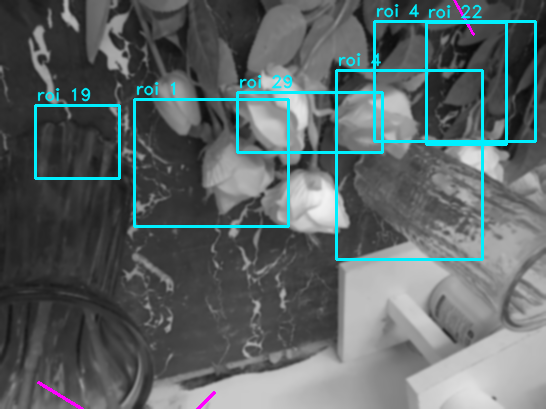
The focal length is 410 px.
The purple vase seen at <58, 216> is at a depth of 214 millimeters.
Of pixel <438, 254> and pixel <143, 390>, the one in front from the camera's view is pixel <143, 390>.
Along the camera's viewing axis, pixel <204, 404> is 491 millimeters out.
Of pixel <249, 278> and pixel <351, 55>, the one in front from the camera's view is pixel <351, 55>.
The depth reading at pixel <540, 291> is 327 millimeters.
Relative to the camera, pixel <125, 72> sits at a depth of 321 millimeters.
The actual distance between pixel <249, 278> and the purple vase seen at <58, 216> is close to 268 millimeters.
